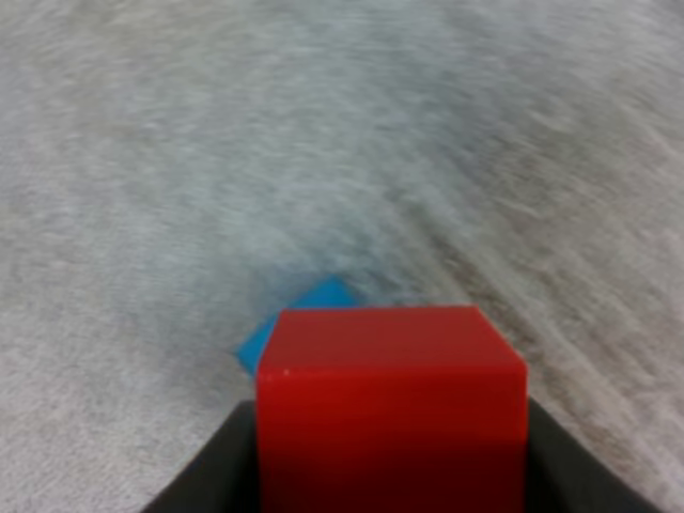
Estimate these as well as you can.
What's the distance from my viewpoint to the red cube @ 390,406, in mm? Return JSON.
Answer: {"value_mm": 92}
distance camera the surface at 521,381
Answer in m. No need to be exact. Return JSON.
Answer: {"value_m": 0.09}
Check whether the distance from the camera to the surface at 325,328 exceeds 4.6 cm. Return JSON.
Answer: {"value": true}
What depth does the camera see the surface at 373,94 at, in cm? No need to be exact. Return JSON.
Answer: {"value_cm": 23}
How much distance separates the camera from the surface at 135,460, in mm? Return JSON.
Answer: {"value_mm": 242}
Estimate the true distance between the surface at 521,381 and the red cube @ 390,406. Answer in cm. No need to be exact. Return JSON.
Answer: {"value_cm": 2}
